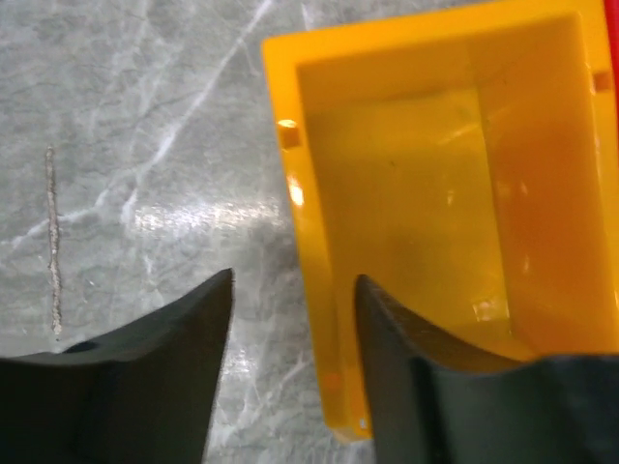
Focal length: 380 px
Determine the distance from pixel (571, 130) to pixel (294, 335). In cm, please. Just the number.
16.2
Pixel (24, 334) is how far from the camera? In cm, please. Just the number.
21.4
What's the as-the-crow-flies distance from pixel (24, 334) to pixel (474, 199)? In cm, please. Just the number.
26.6
